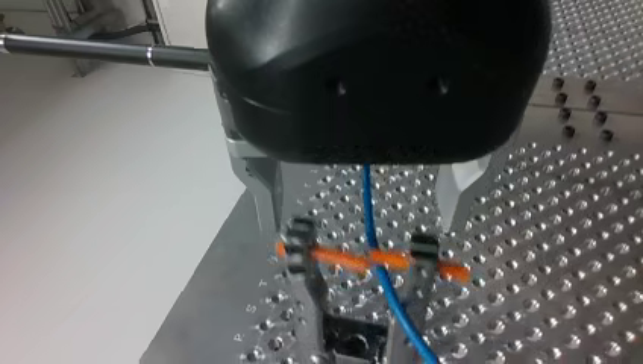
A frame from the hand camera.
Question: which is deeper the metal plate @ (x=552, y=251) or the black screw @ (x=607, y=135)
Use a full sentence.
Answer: Depth comparison of the metal plate @ (x=552, y=251) and the black screw @ (x=607, y=135): the farther is the black screw.

